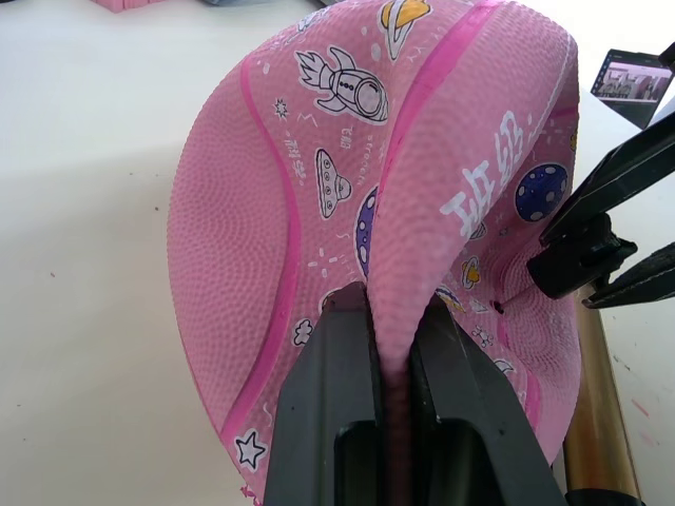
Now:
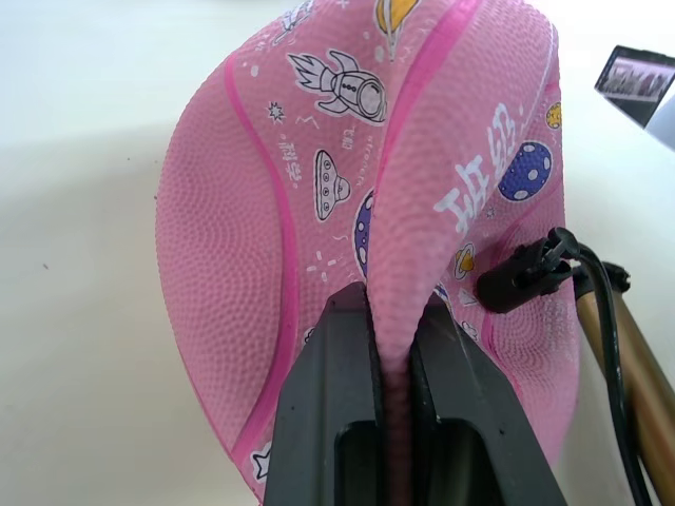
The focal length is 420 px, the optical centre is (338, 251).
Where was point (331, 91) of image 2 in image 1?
[329, 88]
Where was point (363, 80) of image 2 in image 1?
[360, 79]
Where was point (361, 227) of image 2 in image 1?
[362, 226]
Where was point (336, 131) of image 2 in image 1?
[335, 129]
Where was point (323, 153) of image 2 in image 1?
[322, 152]
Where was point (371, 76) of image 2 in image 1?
[369, 75]
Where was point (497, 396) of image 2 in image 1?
on the gripper
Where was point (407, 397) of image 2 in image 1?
on the gripper
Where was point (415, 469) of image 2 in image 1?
on the gripper
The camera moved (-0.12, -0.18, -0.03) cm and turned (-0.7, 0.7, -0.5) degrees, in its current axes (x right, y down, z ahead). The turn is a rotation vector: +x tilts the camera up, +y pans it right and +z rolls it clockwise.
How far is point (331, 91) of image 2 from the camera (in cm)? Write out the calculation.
Same point in image 1: (329, 88)
Lens distortion: small
Without the rotation = (329, 88) rotated by (0.7, -0.7, 0.5) degrees = (325, 82)
Shift in y = 82 − 91 = -9 px, too small to triangulate
Depth by eye ≈ 11.1 cm
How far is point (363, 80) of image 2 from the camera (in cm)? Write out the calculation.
Same point in image 1: (360, 79)
Lens distortion: small
Without the rotation = (360, 79) rotated by (0.7, -0.7, 0.5) degrees = (356, 73)
Shift in x = 356 − 363 = -7 px, too small to triangulate
Depth by eye ≈ 10.6 cm
